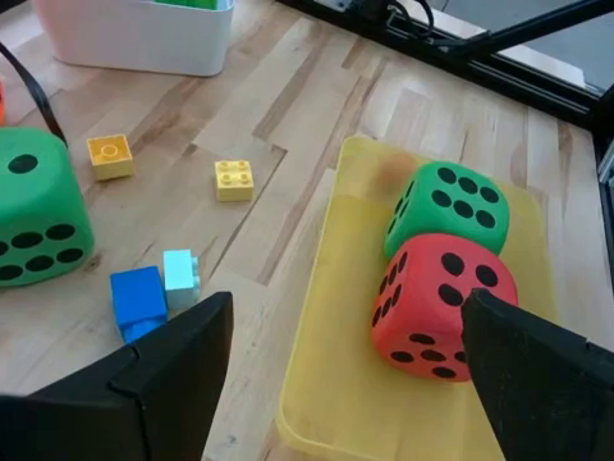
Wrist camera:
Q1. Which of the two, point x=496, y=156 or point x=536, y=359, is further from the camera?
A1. point x=496, y=156

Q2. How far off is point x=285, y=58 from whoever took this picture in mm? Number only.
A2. 531

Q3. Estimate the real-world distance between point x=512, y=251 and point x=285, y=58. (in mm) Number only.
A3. 358

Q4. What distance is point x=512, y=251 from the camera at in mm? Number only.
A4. 362

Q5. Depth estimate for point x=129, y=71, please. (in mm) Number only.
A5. 453

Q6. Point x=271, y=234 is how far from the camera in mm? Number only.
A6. 369

